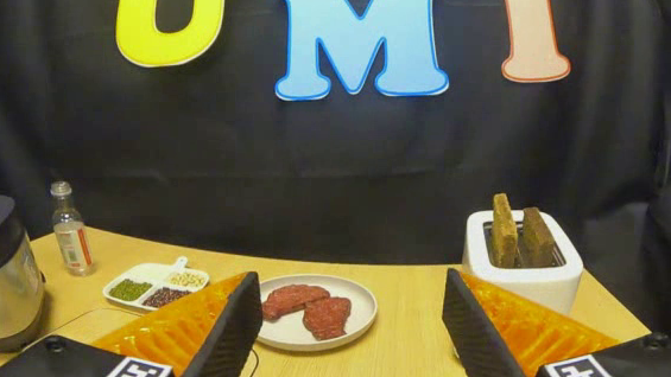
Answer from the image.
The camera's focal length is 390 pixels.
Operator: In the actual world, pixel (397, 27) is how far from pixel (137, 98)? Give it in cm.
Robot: about 58.5 cm
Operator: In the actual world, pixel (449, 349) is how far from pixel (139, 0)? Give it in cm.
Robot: about 94.4 cm
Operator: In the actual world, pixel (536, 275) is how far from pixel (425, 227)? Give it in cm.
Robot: about 43.6 cm
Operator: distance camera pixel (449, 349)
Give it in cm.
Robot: about 43.5 cm
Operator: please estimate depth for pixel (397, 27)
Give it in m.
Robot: about 0.665 m
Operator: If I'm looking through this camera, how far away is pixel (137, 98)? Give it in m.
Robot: about 0.737 m
